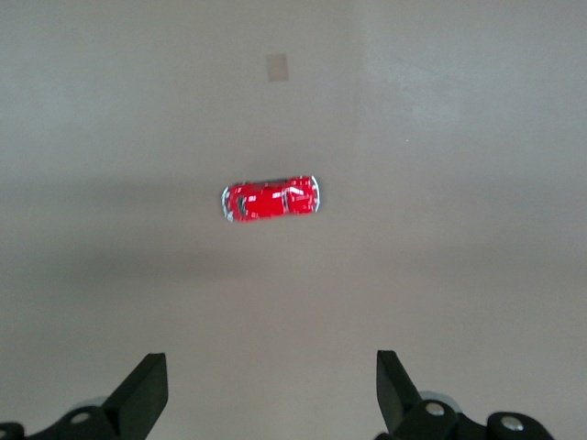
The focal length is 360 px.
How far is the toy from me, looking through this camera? 42.0 cm
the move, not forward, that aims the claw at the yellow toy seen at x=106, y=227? Not in this picture
